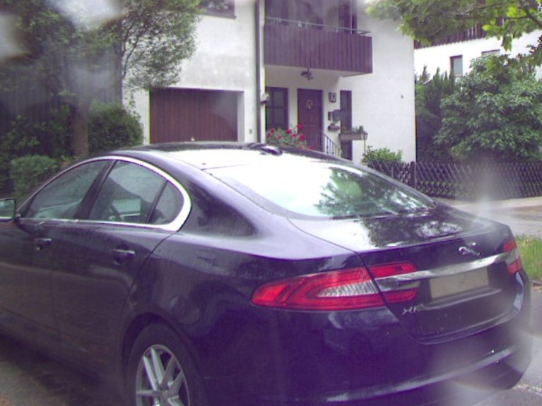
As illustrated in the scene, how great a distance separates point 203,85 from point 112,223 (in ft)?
42.5

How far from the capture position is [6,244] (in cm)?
486

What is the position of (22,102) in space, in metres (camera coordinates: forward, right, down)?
(14.20, -4.85, -1.95)

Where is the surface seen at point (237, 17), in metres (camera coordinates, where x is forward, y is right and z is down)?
(16.87, -0.81, -4.34)

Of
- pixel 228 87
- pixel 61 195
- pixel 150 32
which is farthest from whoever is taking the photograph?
pixel 228 87

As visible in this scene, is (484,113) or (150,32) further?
(484,113)

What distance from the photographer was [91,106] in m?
13.5

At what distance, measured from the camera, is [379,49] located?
69.9 ft

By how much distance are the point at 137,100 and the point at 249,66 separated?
3.06 meters

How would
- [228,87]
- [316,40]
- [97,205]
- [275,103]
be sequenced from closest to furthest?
[97,205], [228,87], [316,40], [275,103]

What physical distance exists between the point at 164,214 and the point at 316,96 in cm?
1706

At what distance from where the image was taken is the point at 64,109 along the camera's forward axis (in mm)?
13897

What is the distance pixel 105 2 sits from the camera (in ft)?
37.4

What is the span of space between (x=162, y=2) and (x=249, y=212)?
969 centimetres

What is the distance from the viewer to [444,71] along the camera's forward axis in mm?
30679

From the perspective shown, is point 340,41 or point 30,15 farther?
point 340,41

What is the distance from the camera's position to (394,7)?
26.4ft

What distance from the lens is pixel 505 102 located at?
730 inches

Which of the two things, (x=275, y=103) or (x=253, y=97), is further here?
(x=275, y=103)

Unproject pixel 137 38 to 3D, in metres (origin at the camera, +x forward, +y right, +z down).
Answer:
(12.68, -2.38, -2.86)

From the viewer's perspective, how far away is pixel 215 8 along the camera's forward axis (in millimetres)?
16646

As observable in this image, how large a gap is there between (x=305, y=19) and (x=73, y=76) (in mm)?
9407

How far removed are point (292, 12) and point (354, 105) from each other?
11.0 feet
